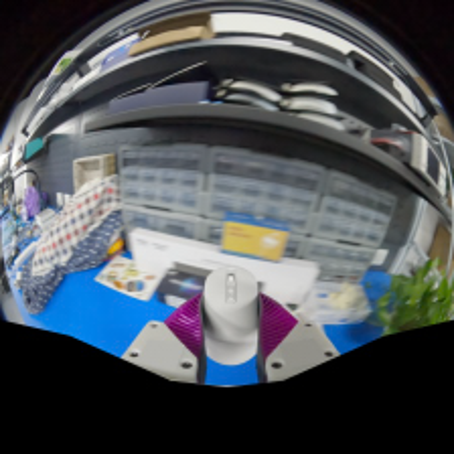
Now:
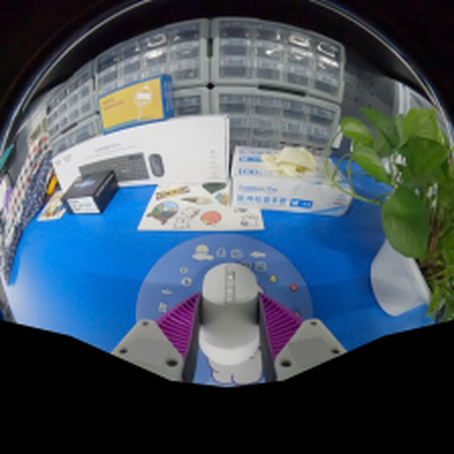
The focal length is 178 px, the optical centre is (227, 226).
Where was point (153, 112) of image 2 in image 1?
[272, 254]
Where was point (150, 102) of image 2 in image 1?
[274, 247]
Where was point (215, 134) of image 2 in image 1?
[306, 278]
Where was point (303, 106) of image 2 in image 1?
[355, 253]
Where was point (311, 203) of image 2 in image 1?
[347, 320]
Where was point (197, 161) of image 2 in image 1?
[288, 290]
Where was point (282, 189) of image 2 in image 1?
[336, 315]
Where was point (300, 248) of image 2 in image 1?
[340, 345]
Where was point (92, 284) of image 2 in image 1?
[219, 374]
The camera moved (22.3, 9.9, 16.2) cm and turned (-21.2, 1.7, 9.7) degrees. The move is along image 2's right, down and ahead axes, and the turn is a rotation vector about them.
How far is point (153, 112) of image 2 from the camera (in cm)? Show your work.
Match in image 1: (272, 254)
Lens distortion: too large to triangulate
Estimated depth ≈ 24.3 cm
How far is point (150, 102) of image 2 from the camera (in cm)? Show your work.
Match in image 1: (274, 247)
Lens distortion: too large to triangulate
Estimated depth ≈ 22.8 cm
